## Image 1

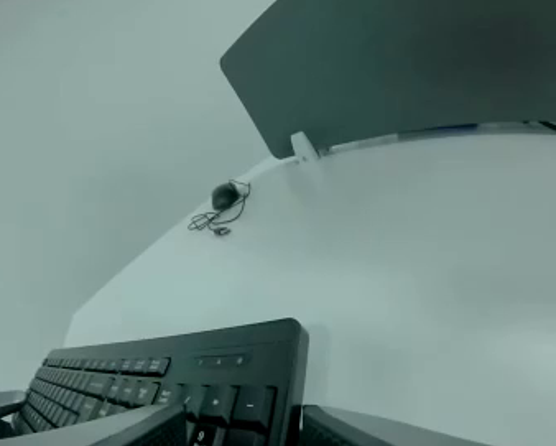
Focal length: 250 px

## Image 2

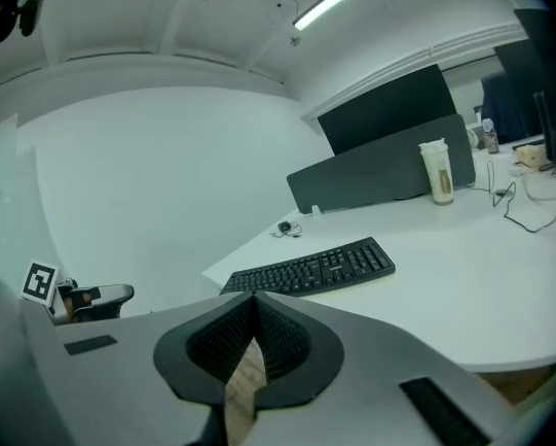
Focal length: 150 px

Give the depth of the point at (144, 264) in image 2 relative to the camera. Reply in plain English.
Seen from the camera, the point at (144, 264) in image 2 lies at a depth of 95.5 centimetres.
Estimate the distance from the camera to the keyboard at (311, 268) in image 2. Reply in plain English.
The image puts the keyboard at (311, 268) in image 2 at a depth of 40.1 centimetres.
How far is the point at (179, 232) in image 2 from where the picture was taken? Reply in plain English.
The point at (179, 232) in image 2 is at a depth of 118.4 centimetres.
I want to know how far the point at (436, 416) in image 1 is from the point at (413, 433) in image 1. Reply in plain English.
As the crow flies, the point at (436, 416) in image 1 to the point at (413, 433) in image 1 is 2.4 centimetres.
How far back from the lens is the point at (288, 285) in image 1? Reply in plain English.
Relative to the camera, the point at (288, 285) in image 1 sits at a depth of 19.1 centimetres.
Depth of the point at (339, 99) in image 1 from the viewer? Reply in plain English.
Looking through the camera, the point at (339, 99) in image 1 is about 36.9 centimetres away.
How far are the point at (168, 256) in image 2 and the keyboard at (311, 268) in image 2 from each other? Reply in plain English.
Measured point to point, the point at (168, 256) in image 2 and the keyboard at (311, 268) in image 2 are 122.0 centimetres apart.
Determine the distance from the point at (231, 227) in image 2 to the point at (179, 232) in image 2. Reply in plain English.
Measured in 3D, the distance from the point at (231, 227) in image 2 to the point at (179, 232) in image 2 is 52.1 centimetres.
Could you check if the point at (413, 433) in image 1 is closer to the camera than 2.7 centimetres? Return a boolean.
False
